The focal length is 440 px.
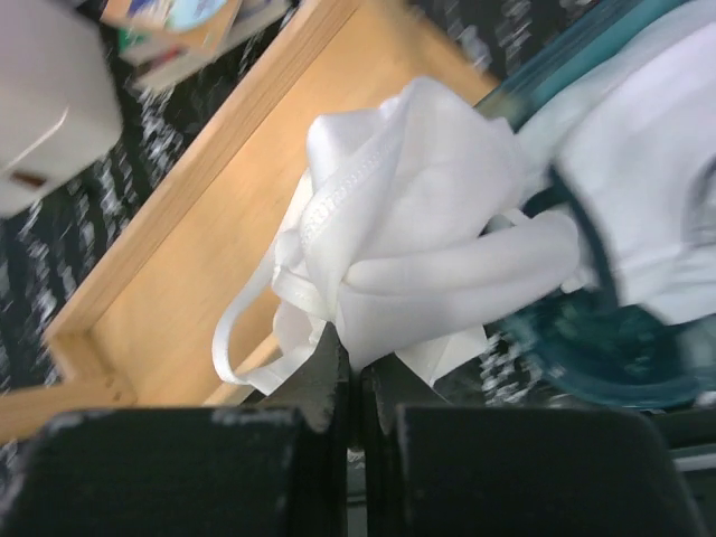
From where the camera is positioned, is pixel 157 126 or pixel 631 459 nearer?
pixel 631 459

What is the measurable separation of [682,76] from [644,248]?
110 millimetres

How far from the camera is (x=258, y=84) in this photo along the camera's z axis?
45.6 cm

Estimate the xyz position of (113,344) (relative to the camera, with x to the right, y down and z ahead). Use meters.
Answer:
(-0.326, 0.093, 0.569)

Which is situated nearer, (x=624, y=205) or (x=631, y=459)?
(x=631, y=459)

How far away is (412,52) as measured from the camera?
0.37 m

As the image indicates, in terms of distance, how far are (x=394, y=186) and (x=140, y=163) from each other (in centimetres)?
56.0

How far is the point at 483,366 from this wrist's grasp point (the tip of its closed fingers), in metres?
0.29

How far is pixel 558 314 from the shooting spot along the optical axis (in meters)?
0.36

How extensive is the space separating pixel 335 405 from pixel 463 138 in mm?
90

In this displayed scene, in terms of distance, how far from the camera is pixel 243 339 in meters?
0.49

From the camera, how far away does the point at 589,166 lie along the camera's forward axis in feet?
1.00

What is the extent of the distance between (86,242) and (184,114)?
0.23 meters

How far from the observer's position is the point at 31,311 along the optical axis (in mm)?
643

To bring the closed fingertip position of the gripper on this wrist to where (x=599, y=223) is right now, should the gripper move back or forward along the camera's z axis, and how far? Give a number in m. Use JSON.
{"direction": "forward", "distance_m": 0.153}

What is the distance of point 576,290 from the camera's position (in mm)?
340

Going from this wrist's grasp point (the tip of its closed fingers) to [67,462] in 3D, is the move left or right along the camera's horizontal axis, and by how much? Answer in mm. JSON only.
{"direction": "left", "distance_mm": 20}

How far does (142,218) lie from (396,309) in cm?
47.2

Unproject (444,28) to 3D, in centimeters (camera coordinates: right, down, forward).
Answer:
(8.2, -24.3, 43.1)

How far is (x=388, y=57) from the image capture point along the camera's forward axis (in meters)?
0.45

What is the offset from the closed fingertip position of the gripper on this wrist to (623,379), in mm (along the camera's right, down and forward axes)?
(189, 57, 162)

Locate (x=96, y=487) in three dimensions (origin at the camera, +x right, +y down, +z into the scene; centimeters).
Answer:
(-1.9, 1.5, 3.1)

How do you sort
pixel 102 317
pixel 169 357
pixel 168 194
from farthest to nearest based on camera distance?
pixel 102 317 → pixel 169 357 → pixel 168 194

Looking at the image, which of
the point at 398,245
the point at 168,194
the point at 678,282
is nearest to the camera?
the point at 398,245

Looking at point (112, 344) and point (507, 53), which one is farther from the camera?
point (112, 344)

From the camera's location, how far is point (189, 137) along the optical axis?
546mm

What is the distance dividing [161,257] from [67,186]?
0.22 metres
